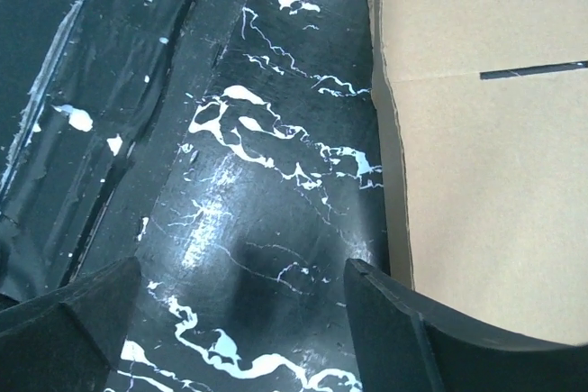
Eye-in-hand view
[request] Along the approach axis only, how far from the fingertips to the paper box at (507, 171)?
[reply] 8.2 cm.
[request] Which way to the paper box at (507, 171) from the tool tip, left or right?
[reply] Right.
